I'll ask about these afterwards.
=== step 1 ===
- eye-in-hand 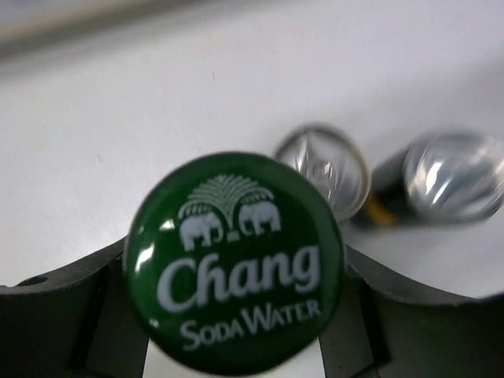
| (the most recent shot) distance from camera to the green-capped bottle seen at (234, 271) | 0.070 m |
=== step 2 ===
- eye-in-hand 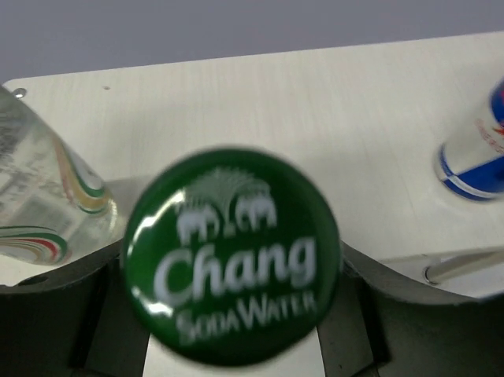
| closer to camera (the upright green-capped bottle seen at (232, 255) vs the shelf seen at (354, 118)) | the upright green-capped bottle |
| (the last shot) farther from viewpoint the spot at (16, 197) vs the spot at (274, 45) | the spot at (274, 45) |
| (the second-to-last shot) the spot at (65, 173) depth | 0.317 m |
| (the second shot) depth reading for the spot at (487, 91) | 0.253 m |
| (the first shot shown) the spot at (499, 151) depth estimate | 0.164 m |
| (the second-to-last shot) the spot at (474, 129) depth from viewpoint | 0.323 m |
